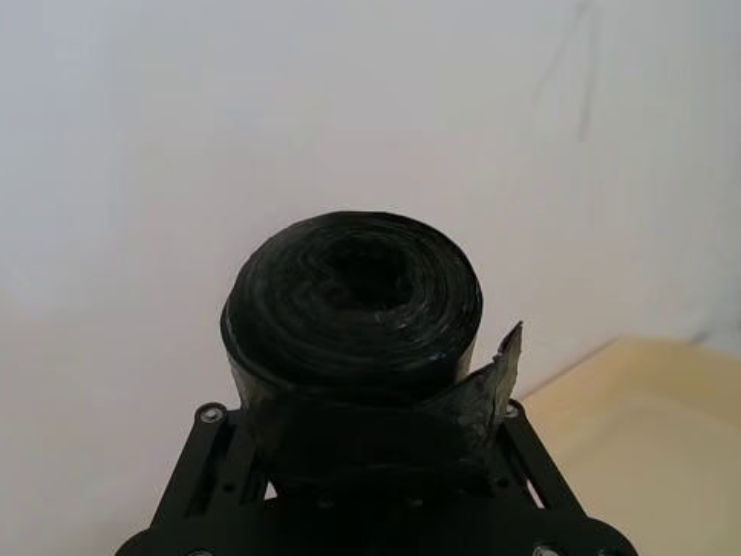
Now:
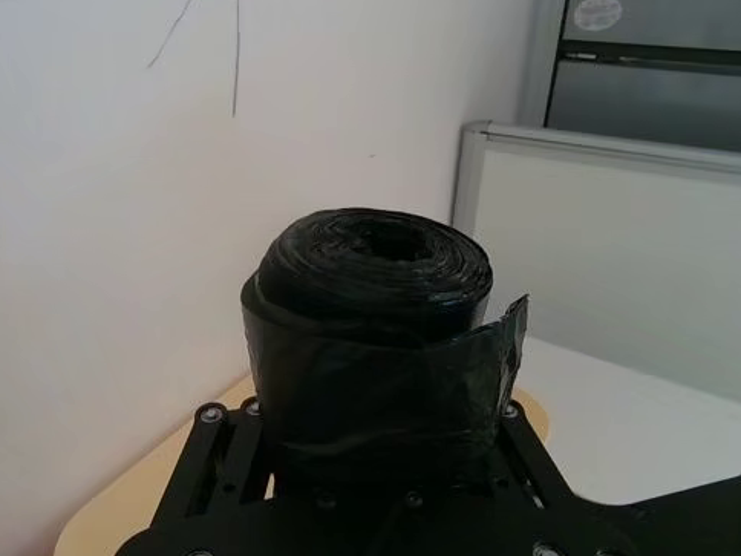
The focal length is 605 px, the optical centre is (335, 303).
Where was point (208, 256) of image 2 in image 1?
[538, 268]
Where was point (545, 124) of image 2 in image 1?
out of view
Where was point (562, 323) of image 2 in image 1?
out of view
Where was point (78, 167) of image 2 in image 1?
[463, 194]
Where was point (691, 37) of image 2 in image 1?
out of view
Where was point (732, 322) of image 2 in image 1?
out of view
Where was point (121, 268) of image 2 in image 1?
[479, 273]
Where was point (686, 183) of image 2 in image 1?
out of view
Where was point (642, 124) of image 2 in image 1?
out of view
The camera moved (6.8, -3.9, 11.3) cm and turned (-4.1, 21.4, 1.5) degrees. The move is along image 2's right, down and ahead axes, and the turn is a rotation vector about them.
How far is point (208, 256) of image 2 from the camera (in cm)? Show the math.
Same point in image 1: (538, 268)
Lens distortion: small
Corrected for the turn = (538, 268) rotated by (4.1, -21.4, -1.5) degrees = (304, 225)
Shift in x = 304 − 208 = 96 px
Pixels from centre = 304 − 335 = -31 px
Depth = (focal length × move right − pixels from centre × move ahead) ÷ shift = (605 × 6.8 − (-31) × 11.3) ÷ 96 = (4114 − (-350.3)) ÷ 96 = 4464.3 ÷ 96 = 46.5 cm
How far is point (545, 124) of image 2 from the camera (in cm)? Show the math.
Same point in image 1: out of view, so can't triangulate
Depth ≈ 96.7 cm
